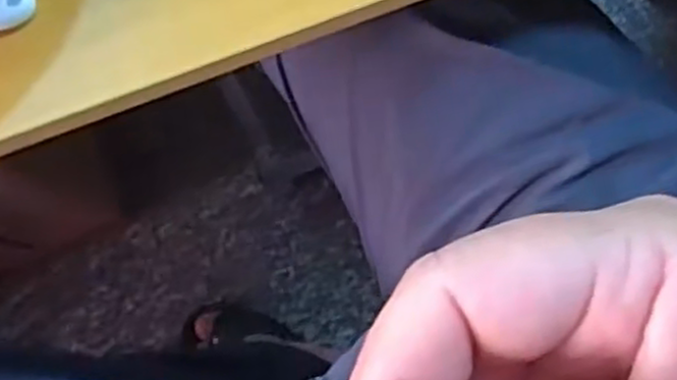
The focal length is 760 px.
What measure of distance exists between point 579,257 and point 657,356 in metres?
0.019

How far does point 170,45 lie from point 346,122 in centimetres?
10.4

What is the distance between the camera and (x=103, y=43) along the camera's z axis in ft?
0.965

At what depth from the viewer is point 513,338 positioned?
0.115m

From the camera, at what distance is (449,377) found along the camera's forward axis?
0.118m

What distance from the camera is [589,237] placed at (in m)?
0.115

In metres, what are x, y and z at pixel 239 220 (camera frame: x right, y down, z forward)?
(-0.102, 0.032, 0.843)

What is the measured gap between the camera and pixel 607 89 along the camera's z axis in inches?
11.97

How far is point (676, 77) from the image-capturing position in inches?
32.01

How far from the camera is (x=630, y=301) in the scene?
112 mm

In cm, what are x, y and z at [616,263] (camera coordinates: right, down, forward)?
(4.3, 1.1, 11.3)

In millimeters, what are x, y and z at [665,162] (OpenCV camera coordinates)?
(132, -11, 293)

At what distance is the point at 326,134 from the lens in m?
0.391

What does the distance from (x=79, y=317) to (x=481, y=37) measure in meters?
0.640

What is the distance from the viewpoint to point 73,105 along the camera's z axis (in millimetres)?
287
